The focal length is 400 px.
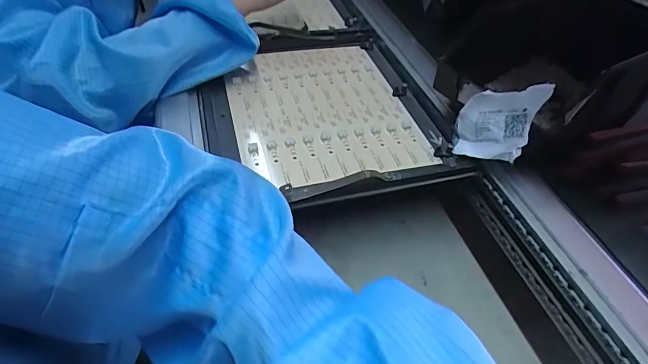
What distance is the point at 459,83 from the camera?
42.9cm

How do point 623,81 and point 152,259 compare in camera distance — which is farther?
point 623,81

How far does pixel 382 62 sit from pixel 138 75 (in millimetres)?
344

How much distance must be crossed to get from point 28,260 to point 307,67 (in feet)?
1.474

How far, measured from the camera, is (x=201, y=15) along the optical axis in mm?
464

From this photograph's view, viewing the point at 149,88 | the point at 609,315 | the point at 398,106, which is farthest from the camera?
the point at 398,106

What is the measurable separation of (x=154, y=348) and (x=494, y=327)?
35.1cm

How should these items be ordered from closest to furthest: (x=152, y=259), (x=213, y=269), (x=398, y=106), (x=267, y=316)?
(x=267, y=316) < (x=213, y=269) < (x=152, y=259) < (x=398, y=106)

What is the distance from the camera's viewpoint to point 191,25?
461 mm

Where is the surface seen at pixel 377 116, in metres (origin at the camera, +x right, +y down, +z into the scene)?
(0.067, -0.082, 0.498)

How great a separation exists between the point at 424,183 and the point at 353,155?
0.270 ft

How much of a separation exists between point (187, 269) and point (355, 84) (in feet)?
1.318

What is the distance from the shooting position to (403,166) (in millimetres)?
435

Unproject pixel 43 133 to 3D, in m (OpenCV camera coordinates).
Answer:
(-0.137, -0.024, 0.194)

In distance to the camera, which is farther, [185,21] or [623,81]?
[185,21]

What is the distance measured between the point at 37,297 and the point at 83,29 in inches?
13.07

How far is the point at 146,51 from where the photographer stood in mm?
437

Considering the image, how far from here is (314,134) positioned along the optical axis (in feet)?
1.506

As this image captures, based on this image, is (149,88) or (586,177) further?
(149,88)

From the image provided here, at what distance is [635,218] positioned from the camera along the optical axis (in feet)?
1.248

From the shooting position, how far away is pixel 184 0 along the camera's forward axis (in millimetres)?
473

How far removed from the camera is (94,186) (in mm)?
201

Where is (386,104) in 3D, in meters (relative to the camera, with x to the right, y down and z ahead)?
(0.081, -0.099, 0.511)
